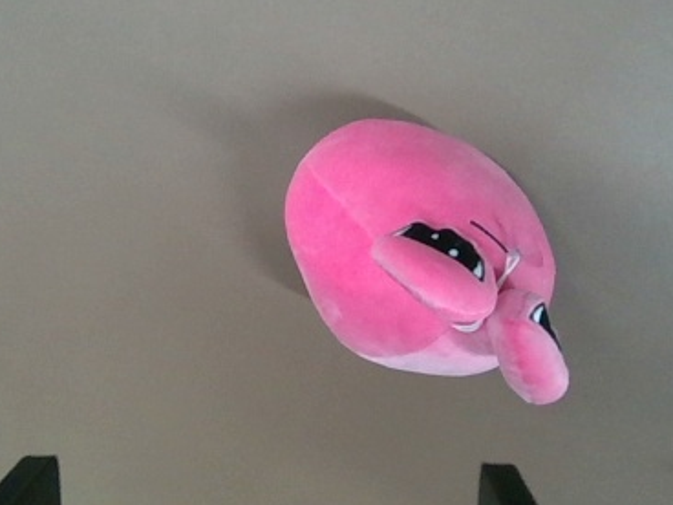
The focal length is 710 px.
Tell me how far into the scene the spot at (611, 160) sits, measured from the camera. (Unit: meters) Answer in JSON.
Answer: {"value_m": 0.509}
In terms of distance from the camera, by what margin does the spot at (461, 39) exceed the pink toy @ (410, 258), in meters? Answer in JSON.
Answer: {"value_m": 0.135}
Depth to the spot at (589, 438), please. (Unit: meters) Answer in JSON.
Answer: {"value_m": 0.591}
Which is at a greater distance from the camera, the spot at (514, 381) or the spot at (88, 35)? Answer in JSON.
Answer: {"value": "spot at (88, 35)"}
Identify the one closer to the camera: the spot at (72, 302) or the spot at (491, 30). Answer in JSON.
Answer: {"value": "spot at (491, 30)"}
How far apart are the spot at (72, 302) and the spot at (461, 39) in real space, point to point, in meters? Answer in JSON.
Answer: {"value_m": 0.358}
